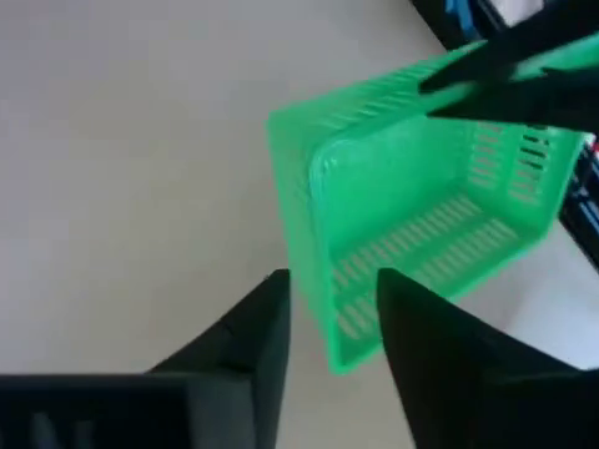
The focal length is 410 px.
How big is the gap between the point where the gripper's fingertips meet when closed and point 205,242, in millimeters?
189

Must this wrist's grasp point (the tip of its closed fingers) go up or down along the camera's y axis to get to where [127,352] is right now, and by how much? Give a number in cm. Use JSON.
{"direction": "down", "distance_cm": 6.0}

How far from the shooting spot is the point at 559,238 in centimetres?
45.0

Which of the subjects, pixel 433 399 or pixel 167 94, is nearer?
pixel 433 399

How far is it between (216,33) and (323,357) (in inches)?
10.22

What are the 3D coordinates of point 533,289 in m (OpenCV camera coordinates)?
(0.245, 0.069, 0.417)

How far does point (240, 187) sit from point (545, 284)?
1.134ft

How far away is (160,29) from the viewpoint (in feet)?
0.955

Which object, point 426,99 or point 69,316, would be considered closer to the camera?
point 426,99

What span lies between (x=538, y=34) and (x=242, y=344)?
11.6cm

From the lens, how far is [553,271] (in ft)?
1.431

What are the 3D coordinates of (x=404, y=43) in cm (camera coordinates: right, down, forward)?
(10.3, -17.8, 39.3)

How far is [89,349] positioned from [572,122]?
0.263m

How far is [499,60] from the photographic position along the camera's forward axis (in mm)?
121

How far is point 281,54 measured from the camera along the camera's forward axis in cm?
33.1

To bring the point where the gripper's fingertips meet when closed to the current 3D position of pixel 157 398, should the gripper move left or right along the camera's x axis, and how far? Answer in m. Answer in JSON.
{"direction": "left", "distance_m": 0.024}

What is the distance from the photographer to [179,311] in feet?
0.875

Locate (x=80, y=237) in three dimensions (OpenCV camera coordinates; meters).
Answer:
(-0.134, 0.008, 0.249)

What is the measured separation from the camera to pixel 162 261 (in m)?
0.267

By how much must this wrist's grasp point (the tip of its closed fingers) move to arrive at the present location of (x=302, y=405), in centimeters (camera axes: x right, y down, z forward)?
(-1.0, 11.3, 18.3)

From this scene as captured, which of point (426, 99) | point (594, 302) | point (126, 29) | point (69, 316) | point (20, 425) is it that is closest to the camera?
point (20, 425)

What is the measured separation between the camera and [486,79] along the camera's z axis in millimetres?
129

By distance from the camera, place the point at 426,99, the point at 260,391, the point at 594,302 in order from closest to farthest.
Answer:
the point at 260,391 → the point at 426,99 → the point at 594,302

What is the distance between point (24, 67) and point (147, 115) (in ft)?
0.246

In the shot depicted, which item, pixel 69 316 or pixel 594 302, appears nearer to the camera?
pixel 69 316

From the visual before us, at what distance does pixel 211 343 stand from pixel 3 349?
0.734 feet

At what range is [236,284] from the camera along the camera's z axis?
28.6cm
